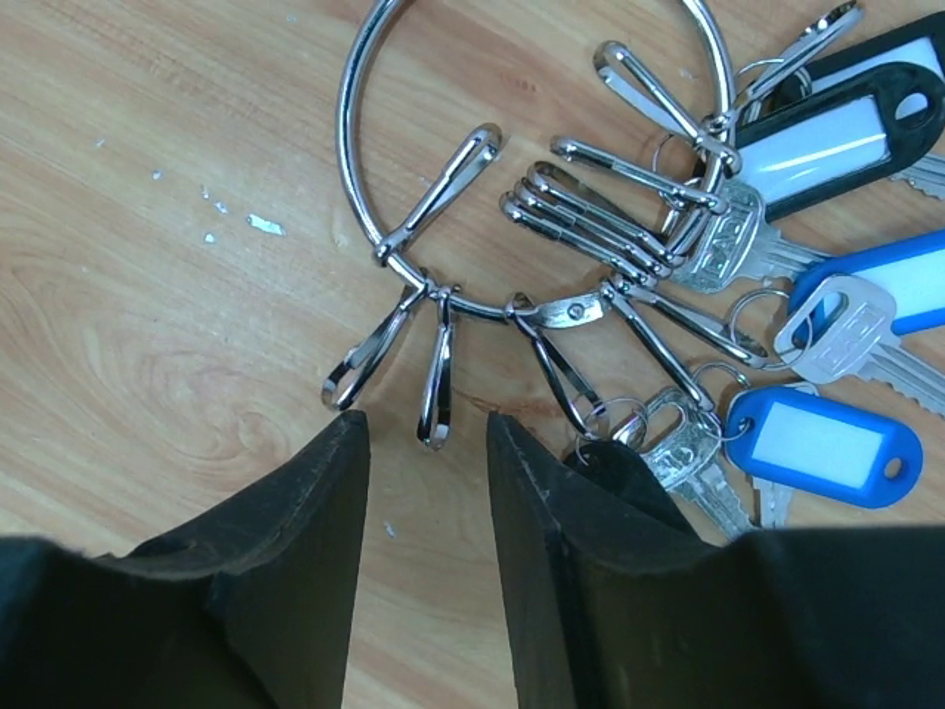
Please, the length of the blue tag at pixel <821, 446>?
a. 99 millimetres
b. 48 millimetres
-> b. 48 millimetres
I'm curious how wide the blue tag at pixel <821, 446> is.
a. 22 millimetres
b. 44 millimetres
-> a. 22 millimetres
